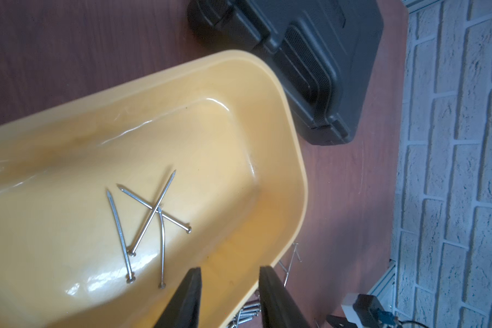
Lining up the fingers on the yellow box at pixel (271, 142) means moving them 0.04 metres to the right and 0.03 metres up.
Looking down the gripper's axis, the fingertips are behind the yellow box at pixel (271, 142) by 0.11 metres.
